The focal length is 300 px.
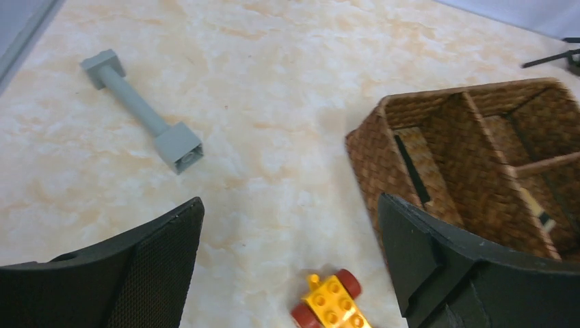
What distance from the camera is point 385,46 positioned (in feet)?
1.374

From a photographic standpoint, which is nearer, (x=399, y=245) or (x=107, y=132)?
(x=399, y=245)

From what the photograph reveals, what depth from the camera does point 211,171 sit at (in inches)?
11.42

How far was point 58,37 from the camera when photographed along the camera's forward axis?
12.27 inches

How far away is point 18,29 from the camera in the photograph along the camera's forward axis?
30.6 centimetres

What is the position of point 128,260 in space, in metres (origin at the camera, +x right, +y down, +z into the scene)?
(-0.044, 0.025, 0.077)

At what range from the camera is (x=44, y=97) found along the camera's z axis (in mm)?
283

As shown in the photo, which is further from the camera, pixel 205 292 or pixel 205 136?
pixel 205 136

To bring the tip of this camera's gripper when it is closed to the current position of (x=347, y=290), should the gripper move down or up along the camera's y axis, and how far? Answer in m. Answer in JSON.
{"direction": "down", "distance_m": 0.088}

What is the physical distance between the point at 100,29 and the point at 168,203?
0.221m

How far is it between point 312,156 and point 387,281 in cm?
14.5

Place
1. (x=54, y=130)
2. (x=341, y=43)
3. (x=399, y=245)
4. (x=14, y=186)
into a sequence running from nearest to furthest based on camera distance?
(x=399, y=245) → (x=14, y=186) → (x=54, y=130) → (x=341, y=43)

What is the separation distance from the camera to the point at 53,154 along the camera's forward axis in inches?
10.39

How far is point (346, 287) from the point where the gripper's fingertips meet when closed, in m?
0.140

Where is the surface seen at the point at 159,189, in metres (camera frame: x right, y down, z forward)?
(-0.126, 0.024, 0.272)

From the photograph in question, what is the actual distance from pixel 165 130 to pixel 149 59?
0.111 meters

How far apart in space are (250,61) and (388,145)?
197mm

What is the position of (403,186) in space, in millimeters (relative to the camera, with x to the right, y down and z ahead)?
(92, 19, 251)

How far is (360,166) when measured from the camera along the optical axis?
310mm

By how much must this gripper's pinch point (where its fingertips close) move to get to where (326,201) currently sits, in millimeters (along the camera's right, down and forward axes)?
(33, 20, 155)

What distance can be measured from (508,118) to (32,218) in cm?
55.2

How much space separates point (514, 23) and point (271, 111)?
50.4 cm

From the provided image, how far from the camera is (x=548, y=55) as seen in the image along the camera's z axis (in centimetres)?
50.0

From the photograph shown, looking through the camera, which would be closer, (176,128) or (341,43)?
(176,128)

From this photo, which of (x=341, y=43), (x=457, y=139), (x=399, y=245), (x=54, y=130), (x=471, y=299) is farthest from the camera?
(x=341, y=43)

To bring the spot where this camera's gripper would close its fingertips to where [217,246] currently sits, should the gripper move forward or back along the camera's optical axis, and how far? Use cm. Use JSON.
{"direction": "forward", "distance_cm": 11.5}

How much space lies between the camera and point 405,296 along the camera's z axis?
0.116 meters
